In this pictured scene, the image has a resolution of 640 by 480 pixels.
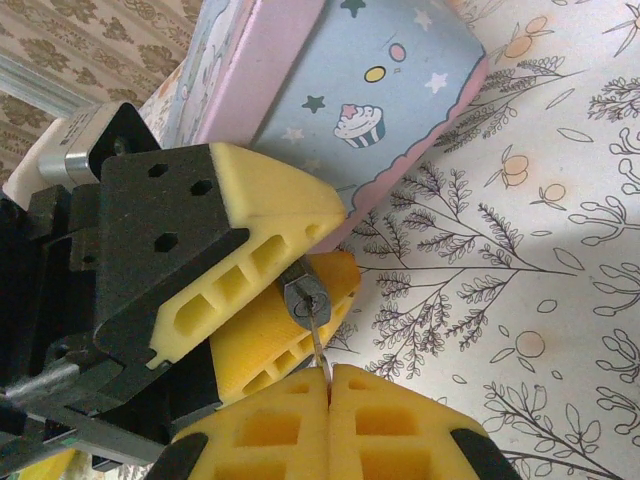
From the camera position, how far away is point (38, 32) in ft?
1.996

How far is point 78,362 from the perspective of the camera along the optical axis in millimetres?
79

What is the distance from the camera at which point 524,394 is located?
0.408 feet

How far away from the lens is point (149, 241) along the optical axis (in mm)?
88

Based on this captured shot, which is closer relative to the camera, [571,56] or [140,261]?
[140,261]

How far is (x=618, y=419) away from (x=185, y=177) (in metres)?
0.135

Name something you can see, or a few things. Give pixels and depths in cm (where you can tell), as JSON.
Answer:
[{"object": "key", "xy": [320, 348]}, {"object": "padlock", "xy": [306, 297], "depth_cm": 11.7}]

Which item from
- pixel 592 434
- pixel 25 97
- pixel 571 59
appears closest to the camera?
pixel 592 434

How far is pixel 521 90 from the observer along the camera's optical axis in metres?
0.164

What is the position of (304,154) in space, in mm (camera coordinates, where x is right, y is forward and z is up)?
(-6, 132, 29)

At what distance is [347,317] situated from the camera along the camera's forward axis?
0.189 meters

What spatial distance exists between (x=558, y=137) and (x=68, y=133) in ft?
0.611

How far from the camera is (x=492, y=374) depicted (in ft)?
0.438

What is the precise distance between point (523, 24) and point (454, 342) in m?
0.145

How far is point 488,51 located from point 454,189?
2.83 inches

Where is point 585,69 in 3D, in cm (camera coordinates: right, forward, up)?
(10.0, 14.7, 6.5)

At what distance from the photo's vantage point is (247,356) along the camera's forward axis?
12.3 centimetres

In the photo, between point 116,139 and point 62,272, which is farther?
point 116,139
